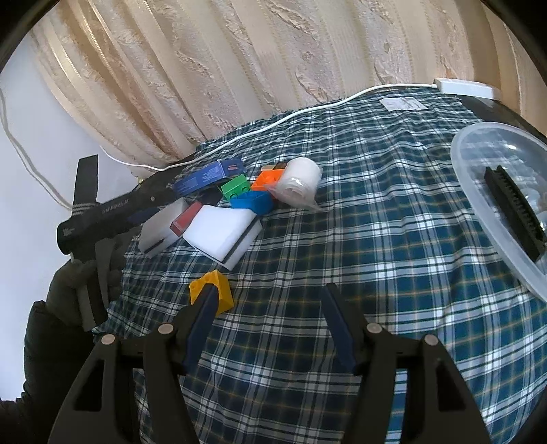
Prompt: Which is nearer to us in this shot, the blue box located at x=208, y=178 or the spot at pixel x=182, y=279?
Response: The spot at pixel x=182, y=279.

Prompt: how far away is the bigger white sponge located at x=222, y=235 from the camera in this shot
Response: Roughly 19.1 cm.

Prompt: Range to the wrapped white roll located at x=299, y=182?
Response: Roughly 18.6 cm.

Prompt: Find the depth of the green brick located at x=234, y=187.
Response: Roughly 23.8 cm.

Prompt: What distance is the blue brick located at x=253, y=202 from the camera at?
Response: Roughly 20.3 cm.

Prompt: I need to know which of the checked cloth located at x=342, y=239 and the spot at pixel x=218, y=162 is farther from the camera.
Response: The spot at pixel x=218, y=162.

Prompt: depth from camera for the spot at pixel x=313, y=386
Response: Roughly 10.1 cm.

